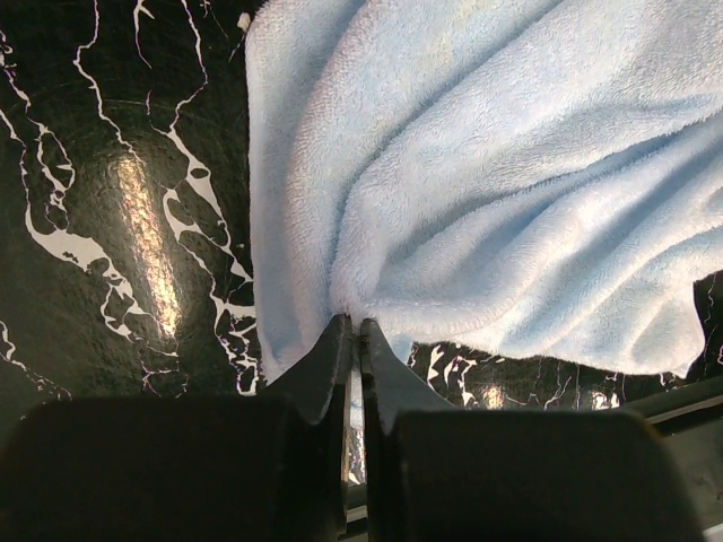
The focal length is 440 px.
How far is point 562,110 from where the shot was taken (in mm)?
211

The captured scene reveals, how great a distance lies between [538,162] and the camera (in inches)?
8.41

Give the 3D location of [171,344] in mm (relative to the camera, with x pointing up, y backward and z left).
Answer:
(-34, -215, 94)

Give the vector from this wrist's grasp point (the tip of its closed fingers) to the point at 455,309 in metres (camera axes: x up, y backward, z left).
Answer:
(0.004, -0.043, -0.042)

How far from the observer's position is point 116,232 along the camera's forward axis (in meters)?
0.193

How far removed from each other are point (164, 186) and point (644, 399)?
345mm

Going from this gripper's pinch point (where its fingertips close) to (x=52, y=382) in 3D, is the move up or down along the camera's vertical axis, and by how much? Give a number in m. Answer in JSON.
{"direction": "down", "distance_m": 0.031}

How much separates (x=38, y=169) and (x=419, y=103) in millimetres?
162

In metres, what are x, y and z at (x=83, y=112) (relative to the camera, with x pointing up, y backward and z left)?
(0.066, -0.177, 0.114)

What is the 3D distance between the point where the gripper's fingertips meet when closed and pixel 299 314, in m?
0.045

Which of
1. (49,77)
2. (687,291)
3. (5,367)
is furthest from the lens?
(687,291)

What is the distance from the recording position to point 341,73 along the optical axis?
0.600ft

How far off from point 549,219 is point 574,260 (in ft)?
0.100

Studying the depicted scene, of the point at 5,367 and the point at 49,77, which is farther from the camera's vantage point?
the point at 5,367

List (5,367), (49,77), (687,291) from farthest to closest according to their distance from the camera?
(687,291) > (5,367) > (49,77)

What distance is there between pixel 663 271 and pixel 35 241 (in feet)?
1.031

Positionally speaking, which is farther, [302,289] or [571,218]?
[571,218]

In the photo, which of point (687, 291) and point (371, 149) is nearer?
point (371, 149)

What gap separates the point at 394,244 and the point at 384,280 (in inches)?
0.66

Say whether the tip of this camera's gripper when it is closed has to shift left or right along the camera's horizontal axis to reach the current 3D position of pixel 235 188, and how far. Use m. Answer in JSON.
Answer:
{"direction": "left", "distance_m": 0.056}

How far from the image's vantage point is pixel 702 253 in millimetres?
242

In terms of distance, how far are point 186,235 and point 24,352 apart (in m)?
0.091

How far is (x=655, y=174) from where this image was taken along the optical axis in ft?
0.745

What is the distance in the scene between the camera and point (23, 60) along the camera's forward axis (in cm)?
16.7

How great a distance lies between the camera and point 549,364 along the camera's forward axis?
284mm

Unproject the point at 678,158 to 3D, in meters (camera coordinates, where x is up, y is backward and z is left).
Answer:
(0.061, -0.226, -0.164)

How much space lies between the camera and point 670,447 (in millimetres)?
33
